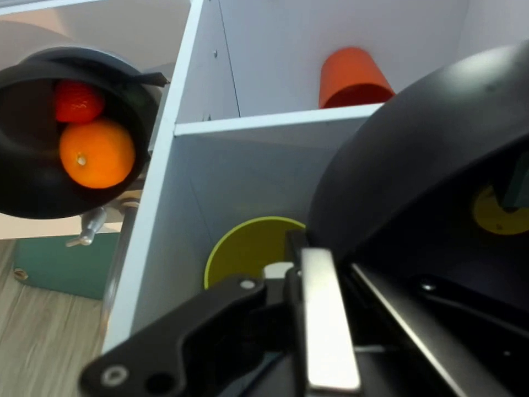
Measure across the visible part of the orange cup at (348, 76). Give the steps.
Real span: about 6.0 cm
Opposite edges: (320, 79), (382, 73)
Apparent span = sqrt((382 - 320)^2 + (79 - 73)^2) = 62 px
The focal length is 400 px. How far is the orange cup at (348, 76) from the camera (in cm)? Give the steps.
Distance from the camera = focal length * real span / apparent span = 400 * 6.0 / 62 = 38.7 cm
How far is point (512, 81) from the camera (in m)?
0.11
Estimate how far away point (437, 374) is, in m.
0.08
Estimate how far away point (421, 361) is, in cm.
8.5
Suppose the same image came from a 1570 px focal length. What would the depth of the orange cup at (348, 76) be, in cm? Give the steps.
Distance from the camera = focal length * real span / apparent span = 1570 * 6.0 / 62 = 151.9 cm
